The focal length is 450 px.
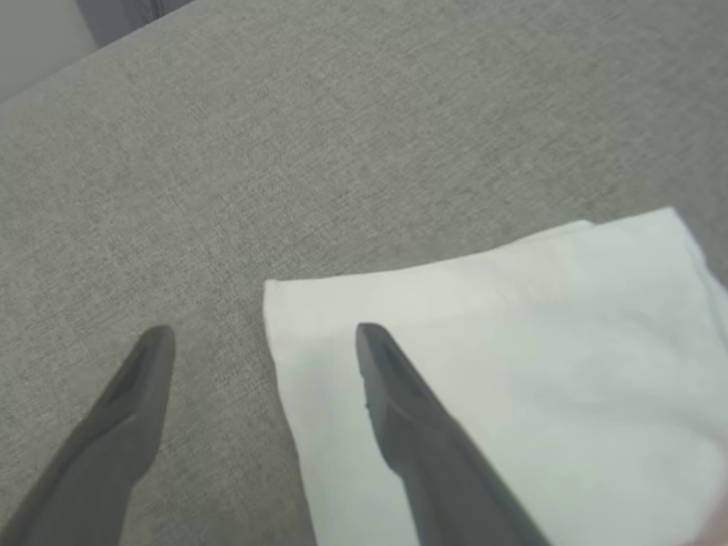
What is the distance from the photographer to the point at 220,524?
10.7 centimetres

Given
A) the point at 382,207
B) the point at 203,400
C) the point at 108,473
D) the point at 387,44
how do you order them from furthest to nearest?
the point at 387,44
the point at 382,207
the point at 203,400
the point at 108,473

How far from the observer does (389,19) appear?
0.608 feet

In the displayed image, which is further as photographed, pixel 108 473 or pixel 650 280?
pixel 650 280

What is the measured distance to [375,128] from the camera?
0.162 m

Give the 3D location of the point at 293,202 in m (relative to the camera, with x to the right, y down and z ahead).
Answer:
(-0.022, -0.022, 0.146)

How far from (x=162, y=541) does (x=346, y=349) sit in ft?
0.228

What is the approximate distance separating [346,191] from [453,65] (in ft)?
0.221

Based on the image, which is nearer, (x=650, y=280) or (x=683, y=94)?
(x=650, y=280)

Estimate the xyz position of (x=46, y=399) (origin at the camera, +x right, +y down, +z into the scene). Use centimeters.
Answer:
(-8.7, 3.5, 11.1)

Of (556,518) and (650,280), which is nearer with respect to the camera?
(556,518)

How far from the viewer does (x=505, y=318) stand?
142mm

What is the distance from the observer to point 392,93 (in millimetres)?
169

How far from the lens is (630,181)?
16.8 centimetres

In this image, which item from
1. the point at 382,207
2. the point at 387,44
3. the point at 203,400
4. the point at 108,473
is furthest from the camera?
the point at 387,44

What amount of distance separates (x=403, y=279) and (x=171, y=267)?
0.070 metres

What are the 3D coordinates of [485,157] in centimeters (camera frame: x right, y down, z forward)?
(3.9, -3.8, 16.3)

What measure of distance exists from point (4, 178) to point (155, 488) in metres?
0.117

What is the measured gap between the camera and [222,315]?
128mm

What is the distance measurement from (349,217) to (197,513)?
0.096 m

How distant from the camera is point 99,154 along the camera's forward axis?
0.145 meters

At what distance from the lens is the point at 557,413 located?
13.2 cm

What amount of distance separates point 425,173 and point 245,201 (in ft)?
0.193
